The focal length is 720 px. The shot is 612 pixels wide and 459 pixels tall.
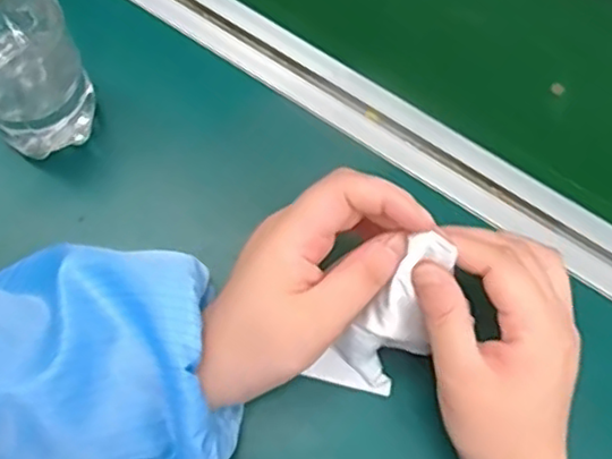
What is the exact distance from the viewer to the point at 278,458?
393 millimetres

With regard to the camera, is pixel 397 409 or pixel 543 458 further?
pixel 397 409

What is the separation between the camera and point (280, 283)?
328 mm

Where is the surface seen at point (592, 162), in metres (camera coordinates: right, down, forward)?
(0.197, -0.047, 0.515)

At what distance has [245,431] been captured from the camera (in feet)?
1.29

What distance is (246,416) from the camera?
393mm

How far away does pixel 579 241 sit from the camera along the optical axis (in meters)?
0.46

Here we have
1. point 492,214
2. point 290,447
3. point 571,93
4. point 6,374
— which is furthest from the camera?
point 571,93

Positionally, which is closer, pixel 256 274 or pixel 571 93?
pixel 256 274

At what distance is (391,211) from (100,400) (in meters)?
0.16

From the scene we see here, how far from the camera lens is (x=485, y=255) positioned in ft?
1.14

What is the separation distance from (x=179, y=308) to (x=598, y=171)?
32.9 cm

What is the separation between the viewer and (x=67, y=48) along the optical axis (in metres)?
0.37

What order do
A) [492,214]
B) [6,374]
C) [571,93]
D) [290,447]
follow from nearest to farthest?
[6,374]
[290,447]
[492,214]
[571,93]

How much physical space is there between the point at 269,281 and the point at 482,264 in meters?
0.10

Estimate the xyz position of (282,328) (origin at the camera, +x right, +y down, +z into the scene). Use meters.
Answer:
(-0.011, 0.045, 0.335)

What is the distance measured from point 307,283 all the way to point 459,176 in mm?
164

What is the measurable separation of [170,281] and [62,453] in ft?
0.29

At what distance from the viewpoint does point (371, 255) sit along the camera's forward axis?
0.34 m

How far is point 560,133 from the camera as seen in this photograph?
51.6cm

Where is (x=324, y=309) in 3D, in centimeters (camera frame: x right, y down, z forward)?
(0.8, 3.7, 33.6)
